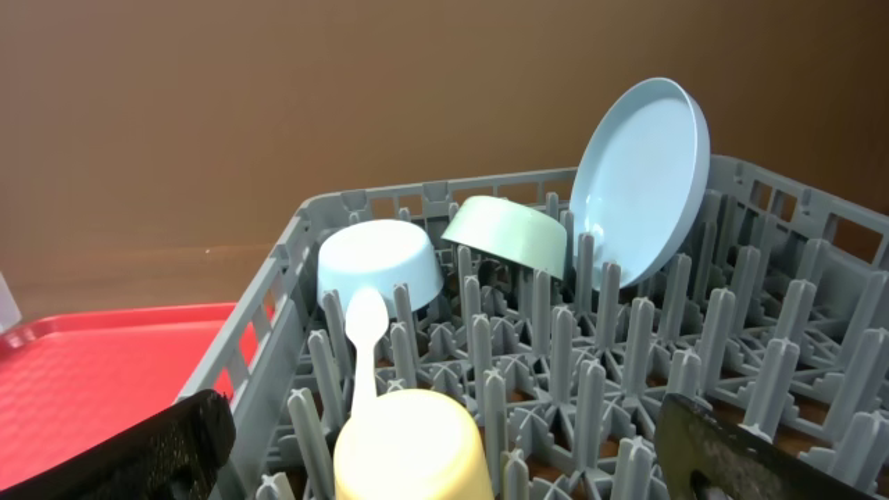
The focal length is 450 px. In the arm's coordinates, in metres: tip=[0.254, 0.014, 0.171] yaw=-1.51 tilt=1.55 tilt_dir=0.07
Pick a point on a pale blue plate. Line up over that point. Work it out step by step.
Pale blue plate: at (641, 182)
Spot straight below the gripper: below the picture
Error right in the picture ~ 0.174 m
Error up in the picture ~ 0.324 m
Picture right, in the arm's axes = (cos(yaw), sin(yaw)) = (cos(-1.51), sin(-1.51)) = (0.061, -0.998)
Picture up, in the arm's axes = (-sin(yaw), cos(yaw)) = (0.998, 0.061)
Move = error right * picture right + error up * picture up = 0.174 * (0.061, -0.998) + 0.324 * (0.998, 0.061) = (0.334, -0.154) m
New position = tip + move = (0.254, 0.014) + (0.334, -0.154) = (0.588, -0.140) m
Distance to move = sqrt(0.334**2 + (-0.154)**2) = 0.368 m
Lined up before the move (within 0.02 m)? 0.368 >= 0.02, so no
